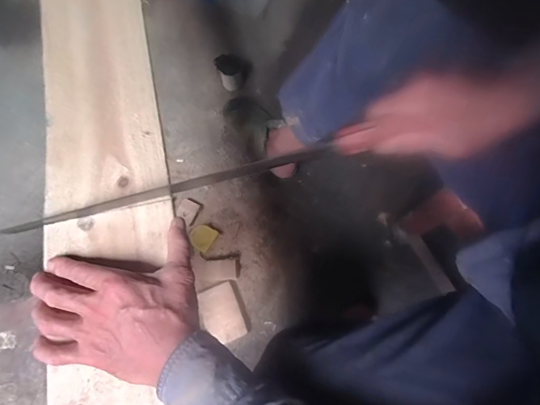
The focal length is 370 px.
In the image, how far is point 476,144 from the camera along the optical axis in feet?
0.99

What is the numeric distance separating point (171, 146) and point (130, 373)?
69.3cm

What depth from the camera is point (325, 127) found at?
27.21 inches

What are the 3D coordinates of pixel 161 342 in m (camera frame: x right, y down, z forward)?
(-0.092, 0.118, 0.311)

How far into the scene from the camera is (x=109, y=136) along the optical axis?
42.6cm

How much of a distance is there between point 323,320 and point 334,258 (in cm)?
14.6

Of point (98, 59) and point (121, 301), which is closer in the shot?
point (121, 301)

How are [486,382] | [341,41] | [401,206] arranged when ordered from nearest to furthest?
[486,382] < [341,41] < [401,206]

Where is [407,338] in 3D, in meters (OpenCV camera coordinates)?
(0.143, 0.142, 0.382)

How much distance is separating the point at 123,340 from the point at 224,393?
10.3 cm

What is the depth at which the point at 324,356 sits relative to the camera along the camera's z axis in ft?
1.18

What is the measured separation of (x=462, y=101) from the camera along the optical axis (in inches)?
11.45

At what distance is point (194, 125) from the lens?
0.95 m

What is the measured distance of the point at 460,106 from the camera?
0.29 m

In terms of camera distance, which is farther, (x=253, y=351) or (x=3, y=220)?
(x=3, y=220)

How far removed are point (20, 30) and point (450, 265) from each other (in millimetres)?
1200

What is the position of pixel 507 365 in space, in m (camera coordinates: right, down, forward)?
(0.233, 0.159, 0.361)

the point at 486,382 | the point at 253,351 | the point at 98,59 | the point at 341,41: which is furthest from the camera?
the point at 253,351

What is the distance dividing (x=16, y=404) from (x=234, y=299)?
493mm

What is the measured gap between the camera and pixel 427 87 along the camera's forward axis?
29.6 cm

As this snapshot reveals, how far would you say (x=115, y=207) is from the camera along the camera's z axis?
39.4 centimetres

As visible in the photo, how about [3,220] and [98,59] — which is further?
[3,220]
